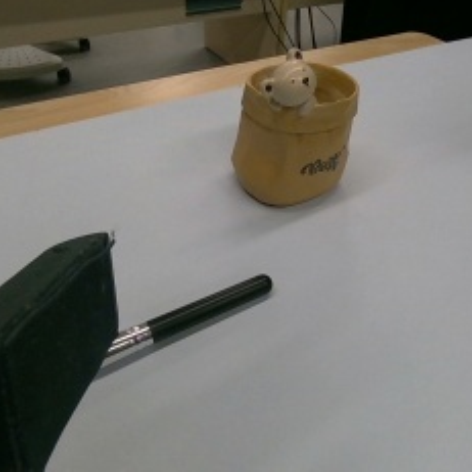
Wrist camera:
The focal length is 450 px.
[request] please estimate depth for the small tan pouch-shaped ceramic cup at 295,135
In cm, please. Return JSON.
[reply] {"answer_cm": 28.1}
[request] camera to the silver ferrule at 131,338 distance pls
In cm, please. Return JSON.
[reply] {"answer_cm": 21.8}
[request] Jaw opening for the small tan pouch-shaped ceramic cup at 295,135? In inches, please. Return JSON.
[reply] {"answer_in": 3.0}
